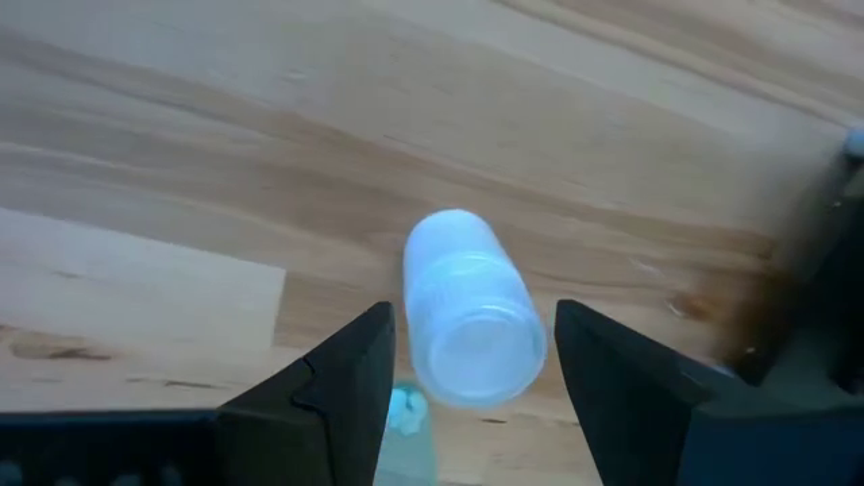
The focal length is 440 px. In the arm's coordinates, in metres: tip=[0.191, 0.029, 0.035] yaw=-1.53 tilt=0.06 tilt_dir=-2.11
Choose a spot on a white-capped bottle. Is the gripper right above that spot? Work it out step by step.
White-capped bottle: pixel (467, 309)
Spot straight below the gripper: (484, 318)
Error right in the image ≈ -0.006 m
Error up in the image ≈ 0.007 m
Image right, in the arm's axes = (cos(yaw), sin(yaw)) = (cos(-1.53), sin(-1.53)) = (0.041, -0.999)
Image up, in the arm's axes = (-sin(yaw), cos(yaw)) = (0.999, 0.041)
Move = error right × image right + error up × image up = -0.006 × (0.041, -0.999) + 0.007 × (0.999, 0.041) = (0.007, 0.006) m
Target = tip + move = (0.191, 0.029) + (0.007, 0.006) = (0.198, 0.035) m
Length of the move = √(0.007² + 0.006²) = 0.009 m
Lined up (within 0.02 m)? 0.009 < 0.02, so yes
